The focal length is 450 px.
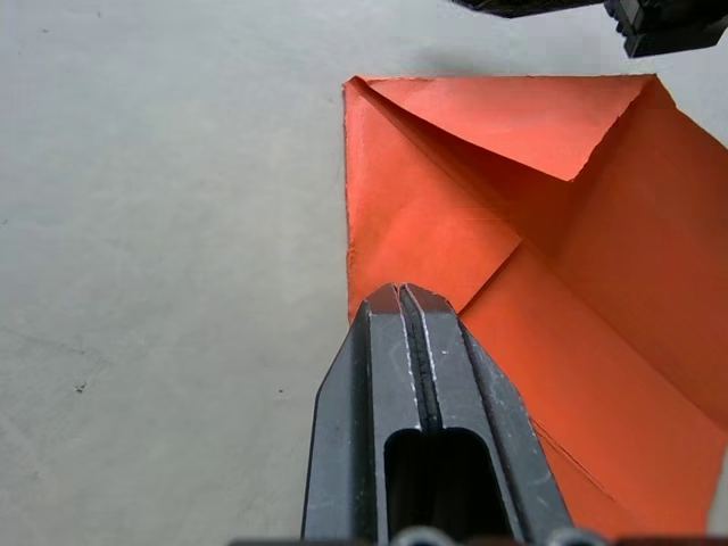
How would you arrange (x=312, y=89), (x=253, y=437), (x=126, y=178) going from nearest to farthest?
(x=253, y=437)
(x=126, y=178)
(x=312, y=89)

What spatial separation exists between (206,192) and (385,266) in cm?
4.8

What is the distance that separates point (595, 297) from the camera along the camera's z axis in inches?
4.60

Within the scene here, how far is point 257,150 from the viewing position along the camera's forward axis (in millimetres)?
121

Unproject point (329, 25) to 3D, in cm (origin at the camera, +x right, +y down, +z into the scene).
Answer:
(-1.2, -8.7, 15.9)

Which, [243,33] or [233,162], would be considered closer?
[233,162]

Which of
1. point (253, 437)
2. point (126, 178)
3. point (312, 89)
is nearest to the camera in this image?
point (253, 437)

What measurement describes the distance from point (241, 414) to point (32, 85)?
9.9cm

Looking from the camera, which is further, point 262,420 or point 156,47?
point 156,47

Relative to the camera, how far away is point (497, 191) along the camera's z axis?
0.404ft

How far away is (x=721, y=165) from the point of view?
126 mm

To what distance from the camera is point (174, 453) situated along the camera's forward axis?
0.267ft

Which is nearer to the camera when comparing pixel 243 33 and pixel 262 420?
pixel 262 420

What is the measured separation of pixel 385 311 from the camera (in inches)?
3.09

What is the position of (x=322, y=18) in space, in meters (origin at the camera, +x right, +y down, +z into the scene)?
(-0.015, -0.090, 0.160)

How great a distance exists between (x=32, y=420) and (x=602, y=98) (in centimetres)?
15.6

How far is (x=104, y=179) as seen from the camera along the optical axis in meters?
0.10

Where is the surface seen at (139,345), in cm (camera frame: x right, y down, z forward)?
(-4.5, 1.5, 8.9)

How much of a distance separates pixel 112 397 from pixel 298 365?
3.6 cm

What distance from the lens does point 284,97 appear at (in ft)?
0.44

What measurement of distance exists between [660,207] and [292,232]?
102 mm

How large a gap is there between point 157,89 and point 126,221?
45 millimetres

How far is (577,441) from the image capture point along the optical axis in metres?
0.09
